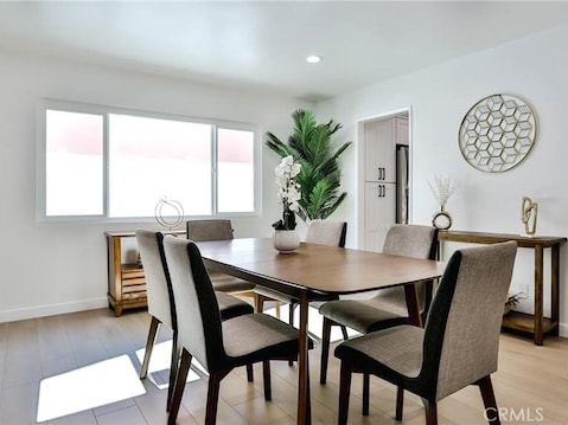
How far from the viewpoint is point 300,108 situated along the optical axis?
5.19 meters

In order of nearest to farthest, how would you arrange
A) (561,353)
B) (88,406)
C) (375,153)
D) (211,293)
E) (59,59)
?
(211,293) < (88,406) < (561,353) < (59,59) < (375,153)

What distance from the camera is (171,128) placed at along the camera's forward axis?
14.3ft

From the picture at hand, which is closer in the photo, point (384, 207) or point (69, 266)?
point (69, 266)

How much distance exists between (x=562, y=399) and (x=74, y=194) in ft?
13.3

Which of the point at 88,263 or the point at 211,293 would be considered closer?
the point at 211,293

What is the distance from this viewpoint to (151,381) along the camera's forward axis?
7.56 ft

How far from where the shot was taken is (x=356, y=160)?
15.6ft

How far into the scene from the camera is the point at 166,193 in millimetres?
4339

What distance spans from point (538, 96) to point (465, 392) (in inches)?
92.3

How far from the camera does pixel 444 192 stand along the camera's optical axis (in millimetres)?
3692

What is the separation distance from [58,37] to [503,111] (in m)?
3.64

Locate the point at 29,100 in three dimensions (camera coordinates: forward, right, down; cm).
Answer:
(363, -226, -100)

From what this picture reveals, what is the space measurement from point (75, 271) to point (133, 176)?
1063 millimetres

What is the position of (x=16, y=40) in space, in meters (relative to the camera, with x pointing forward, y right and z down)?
(3.29, -2.15, -1.38)

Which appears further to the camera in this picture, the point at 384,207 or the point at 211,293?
the point at 384,207

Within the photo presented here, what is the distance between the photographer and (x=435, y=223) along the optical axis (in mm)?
3712

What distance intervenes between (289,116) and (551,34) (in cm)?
290

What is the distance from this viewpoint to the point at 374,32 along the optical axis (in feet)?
10.0

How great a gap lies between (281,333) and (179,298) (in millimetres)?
459

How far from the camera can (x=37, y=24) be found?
2.96m

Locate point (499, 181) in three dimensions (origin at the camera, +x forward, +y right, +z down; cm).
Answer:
(333, 183, -26)

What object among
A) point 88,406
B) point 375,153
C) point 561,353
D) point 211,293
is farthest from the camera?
point 375,153
